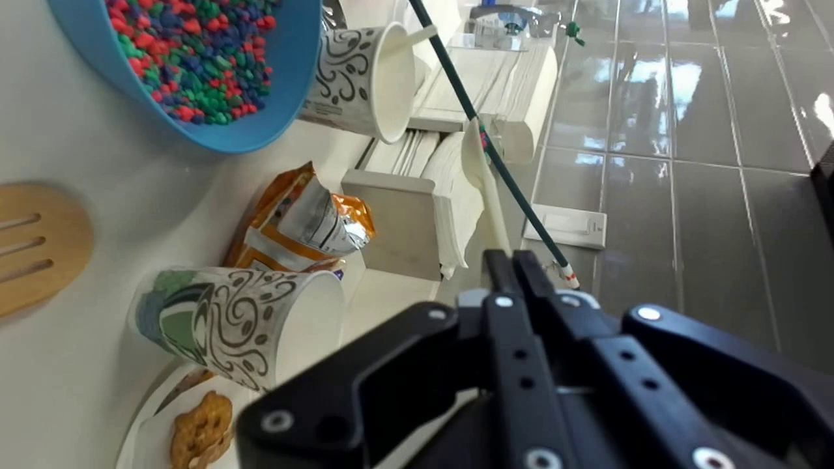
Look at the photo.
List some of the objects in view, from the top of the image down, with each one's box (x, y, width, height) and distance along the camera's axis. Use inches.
blue bowl: [48, 0, 274, 154], 13.0 in
colorful pebble: [104, 0, 176, 124], 11.1 in
dark green stick: [409, 0, 164, 276], 15.6 in
patterned paper cup: [299, 23, 117, 120], 12.8 in
orange snack bag: [224, 162, 151, 110], 14.8 in
wooden slotted spatula: [0, 184, 94, 133], 9.3 in
patterned paper cup: [128, 268, 217, 123], 10.4 in
white plate: [115, 363, 83, 106], 12.3 in
white plate: [132, 376, 126, 93], 12.5 in

